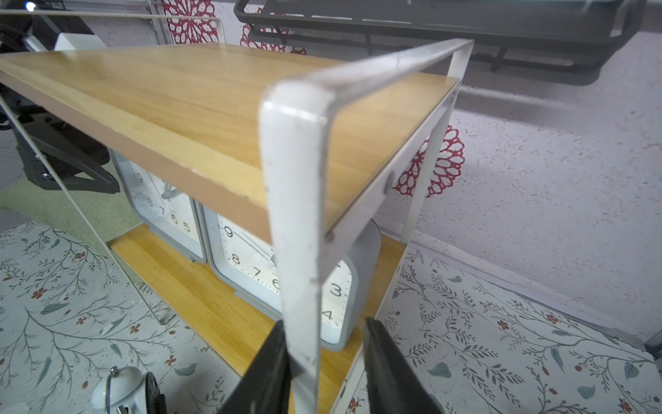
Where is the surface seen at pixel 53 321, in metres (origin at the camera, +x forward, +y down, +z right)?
(0.353, 0.169, -0.420)

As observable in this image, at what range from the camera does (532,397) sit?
0.307 m

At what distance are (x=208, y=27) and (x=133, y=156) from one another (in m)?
0.667

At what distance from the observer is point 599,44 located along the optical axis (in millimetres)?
199

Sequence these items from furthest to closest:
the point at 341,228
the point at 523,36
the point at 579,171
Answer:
the point at 579,171
the point at 523,36
the point at 341,228

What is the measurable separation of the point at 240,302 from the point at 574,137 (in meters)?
0.488

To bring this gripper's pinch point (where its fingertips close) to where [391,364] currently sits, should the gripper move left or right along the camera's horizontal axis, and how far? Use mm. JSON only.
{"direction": "right", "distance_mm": 18}

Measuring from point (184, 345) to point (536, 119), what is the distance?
607 millimetres

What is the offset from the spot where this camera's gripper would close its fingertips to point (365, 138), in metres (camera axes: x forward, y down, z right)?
(0.001, -0.075, 0.015)

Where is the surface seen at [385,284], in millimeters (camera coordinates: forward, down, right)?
(239, 78, 59)

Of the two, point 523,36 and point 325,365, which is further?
point 523,36

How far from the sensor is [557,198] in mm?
376

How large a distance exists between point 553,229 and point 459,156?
0.194 m

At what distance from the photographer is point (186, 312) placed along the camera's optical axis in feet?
0.685

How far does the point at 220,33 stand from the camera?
0.547 m

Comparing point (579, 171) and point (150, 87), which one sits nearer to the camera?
point (150, 87)

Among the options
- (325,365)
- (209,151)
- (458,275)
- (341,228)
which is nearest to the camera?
(341,228)

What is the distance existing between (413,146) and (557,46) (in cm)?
22.7

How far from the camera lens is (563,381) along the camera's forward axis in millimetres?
322

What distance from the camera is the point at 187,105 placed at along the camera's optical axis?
0.114 meters

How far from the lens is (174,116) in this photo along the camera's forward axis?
4.06 inches

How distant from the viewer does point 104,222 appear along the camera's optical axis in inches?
14.54

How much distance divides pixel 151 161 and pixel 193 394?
1.103 ft

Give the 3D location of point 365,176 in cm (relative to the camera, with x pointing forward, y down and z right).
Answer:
(7.5, -0.8, 1.2)

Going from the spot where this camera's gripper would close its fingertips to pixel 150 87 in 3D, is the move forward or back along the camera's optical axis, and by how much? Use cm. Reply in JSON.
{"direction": "forward", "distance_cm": 3.7}

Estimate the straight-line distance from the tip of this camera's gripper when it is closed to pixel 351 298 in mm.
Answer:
61

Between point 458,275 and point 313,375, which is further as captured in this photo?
point 458,275
